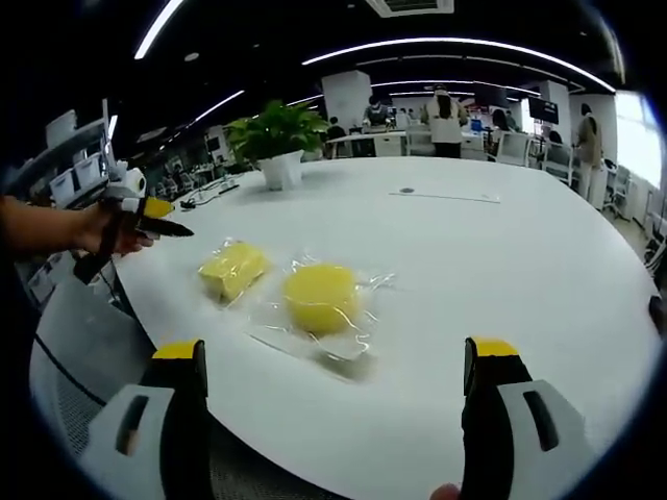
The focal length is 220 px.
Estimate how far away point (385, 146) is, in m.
2.896
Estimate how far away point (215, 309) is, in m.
0.269
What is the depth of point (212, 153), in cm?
471.0
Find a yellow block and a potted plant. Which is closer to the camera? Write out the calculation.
Yellow block: pixel (320, 292), depth: about 21.5 cm
Potted plant: pixel (272, 140), depth: about 65.8 cm
Depths: 21.5 < 65.8
Closer to the camera: yellow block
